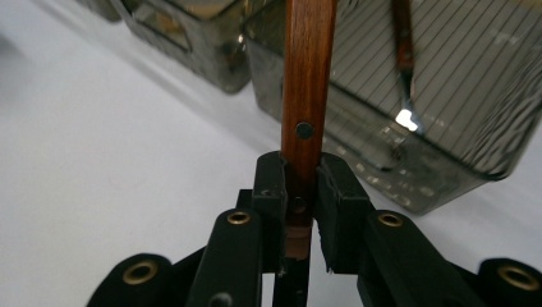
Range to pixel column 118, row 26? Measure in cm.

Looks like 29.4 cm.

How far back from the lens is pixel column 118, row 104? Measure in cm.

24.7 cm or so.

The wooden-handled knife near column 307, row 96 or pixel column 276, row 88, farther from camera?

Pixel column 276, row 88 is further away.

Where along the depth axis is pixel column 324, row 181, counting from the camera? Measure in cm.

8.4 cm.

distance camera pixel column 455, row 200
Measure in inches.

About 7.3 in.

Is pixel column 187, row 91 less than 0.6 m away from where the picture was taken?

Yes

